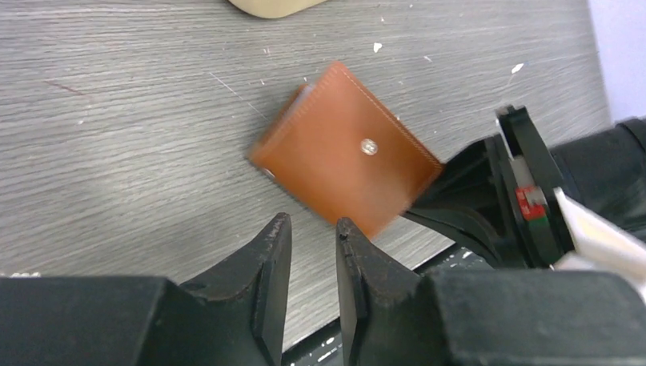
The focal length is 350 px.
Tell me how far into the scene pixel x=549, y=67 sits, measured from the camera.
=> 0.471 m
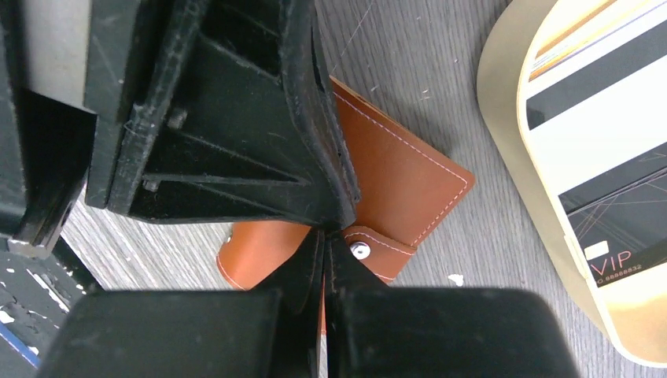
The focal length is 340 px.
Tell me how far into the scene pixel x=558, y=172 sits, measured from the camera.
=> 0.144 m
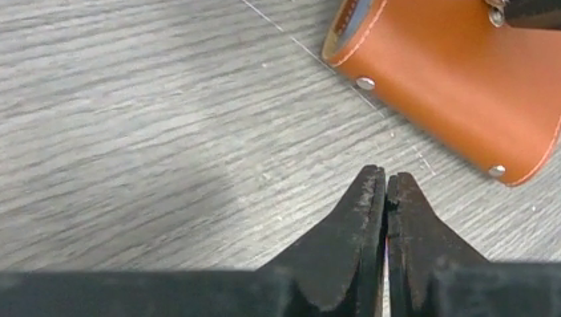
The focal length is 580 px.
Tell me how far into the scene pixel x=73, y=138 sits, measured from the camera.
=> 0.163 m
